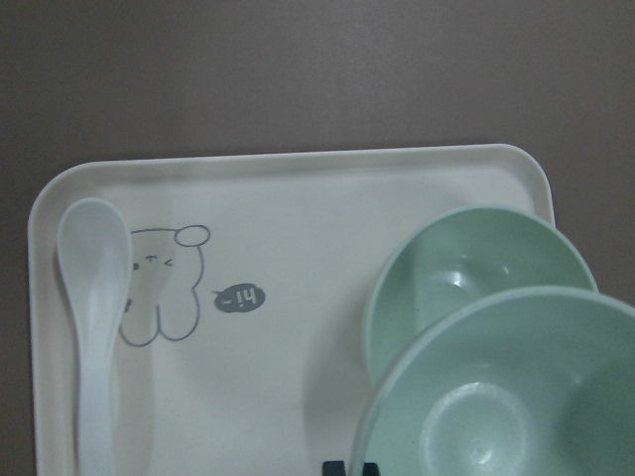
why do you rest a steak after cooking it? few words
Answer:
so it keeps its juices
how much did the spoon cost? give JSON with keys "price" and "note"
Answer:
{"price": null, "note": "can't tell the price from a photo"}
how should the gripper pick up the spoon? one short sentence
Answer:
Grip it gently across the handle and lift straight up.
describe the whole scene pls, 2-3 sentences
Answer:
A white tray with a simple cartoon animal and a small speech bubble printed on it sits on a dark, plain surface. A white spoon lies along the tray's left side, and a pale green bowl sits on its right. A second pale green bowl is closer to the camera and partly covers the first.
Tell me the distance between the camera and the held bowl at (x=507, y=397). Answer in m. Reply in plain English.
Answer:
Depth: 0.200 m.
